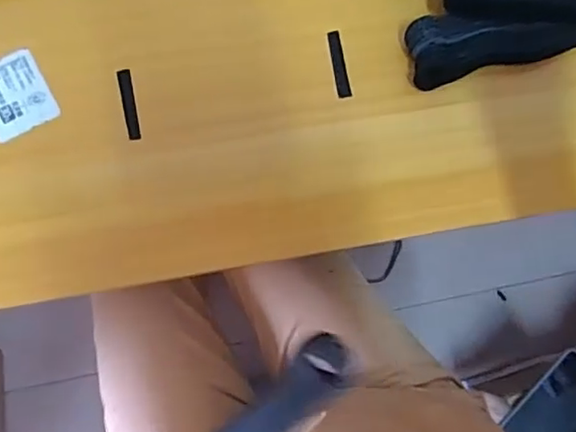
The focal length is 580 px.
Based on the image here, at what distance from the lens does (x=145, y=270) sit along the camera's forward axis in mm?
430

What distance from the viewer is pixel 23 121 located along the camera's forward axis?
426 mm

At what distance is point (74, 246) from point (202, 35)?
0.186m

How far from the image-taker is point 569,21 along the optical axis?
16.90 inches

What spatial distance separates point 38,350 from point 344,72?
0.628 meters

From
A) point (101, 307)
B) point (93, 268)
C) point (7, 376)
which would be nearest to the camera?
point (93, 268)

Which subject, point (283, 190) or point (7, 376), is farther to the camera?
point (7, 376)

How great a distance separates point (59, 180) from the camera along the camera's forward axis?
423 mm

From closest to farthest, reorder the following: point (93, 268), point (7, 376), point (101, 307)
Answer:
point (93, 268), point (101, 307), point (7, 376)

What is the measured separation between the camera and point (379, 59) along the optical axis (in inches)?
17.91

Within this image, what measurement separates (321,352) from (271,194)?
200mm

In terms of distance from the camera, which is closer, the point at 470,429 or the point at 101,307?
the point at 470,429

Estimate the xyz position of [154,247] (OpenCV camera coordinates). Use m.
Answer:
(-0.100, 0.023, 0.431)

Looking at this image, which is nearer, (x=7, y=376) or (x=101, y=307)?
(x=101, y=307)

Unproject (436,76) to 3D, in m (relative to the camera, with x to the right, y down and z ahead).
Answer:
(0.112, -0.106, 0.448)

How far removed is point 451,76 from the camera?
45.1 centimetres

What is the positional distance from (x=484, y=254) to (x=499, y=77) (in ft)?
1.792

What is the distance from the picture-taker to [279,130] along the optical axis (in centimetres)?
44.0

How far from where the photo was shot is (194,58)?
442 mm

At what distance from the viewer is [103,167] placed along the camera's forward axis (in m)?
0.428

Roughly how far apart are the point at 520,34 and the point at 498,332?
2.102ft

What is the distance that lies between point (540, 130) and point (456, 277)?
539 mm

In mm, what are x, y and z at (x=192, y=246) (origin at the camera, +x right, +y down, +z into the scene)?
(-73, 23, 436)
